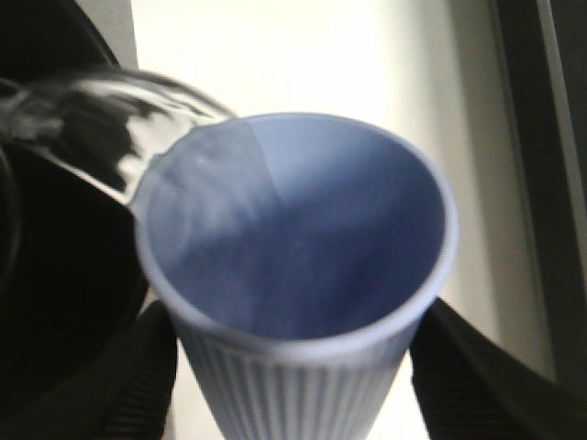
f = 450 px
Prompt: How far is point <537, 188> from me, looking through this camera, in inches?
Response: That's 10.2 inches.

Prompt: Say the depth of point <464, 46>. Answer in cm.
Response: I'd estimate 33.3 centimetres.

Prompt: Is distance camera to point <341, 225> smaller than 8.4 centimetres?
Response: no

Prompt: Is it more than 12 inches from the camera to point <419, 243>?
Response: no

